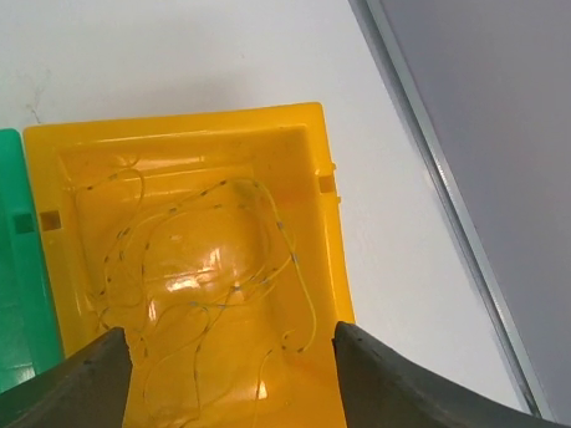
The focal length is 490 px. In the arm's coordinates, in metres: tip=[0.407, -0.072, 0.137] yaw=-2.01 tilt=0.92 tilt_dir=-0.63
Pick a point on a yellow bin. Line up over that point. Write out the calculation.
Yellow bin: at (189, 228)
Where the gripper would land: (185, 313)
Offset right in the image: about 0.002 m
Offset up in the image: about 0.045 m
Image right, in the arm's axes = (cos(yaw), sin(yaw)) = (cos(-2.01), sin(-2.01)) = (-0.425, -0.905)
Image up, in the arm's axes = (-sin(yaw), cos(yaw)) = (0.905, -0.425)
Move = offset right * image right + offset up * image up = 0.002 * (-0.425, -0.905) + 0.045 * (0.905, -0.425) = (0.040, -0.021) m
Goal = tip + move = (0.407, -0.072) + (0.040, -0.021) = (0.447, -0.093) m
Distance to move = sqrt(0.040^2 + (-0.021)^2) = 0.045 m
Already lined up (within 0.02 m)? 0.045 >= 0.02, so no
